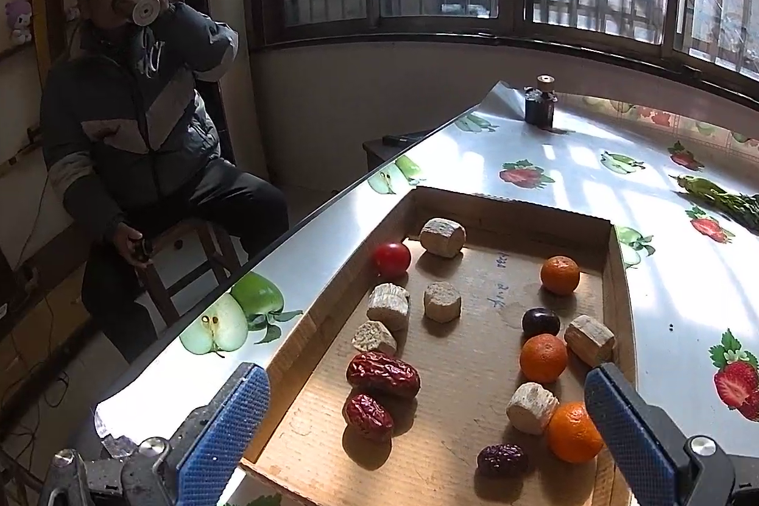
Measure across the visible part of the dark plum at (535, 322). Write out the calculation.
Physical span ≈ 2.7 cm
Endpoints: (521, 324), (559, 319)
Span in pixels = √((559 − 521)² + (324 − 319)²) = 38 px
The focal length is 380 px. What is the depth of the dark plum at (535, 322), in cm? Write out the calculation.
Depth = focal length × physical span ÷ span in pixels = 380 × 2.7 ÷ 38 = 27.0 cm
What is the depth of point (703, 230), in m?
0.38
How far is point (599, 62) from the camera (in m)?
1.07
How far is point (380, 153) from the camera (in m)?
1.25
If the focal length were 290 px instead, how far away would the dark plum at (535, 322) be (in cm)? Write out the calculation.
Depth = focal length × physical span ÷ span in pixels = 290 × 2.7 ÷ 38 = 20.6 cm
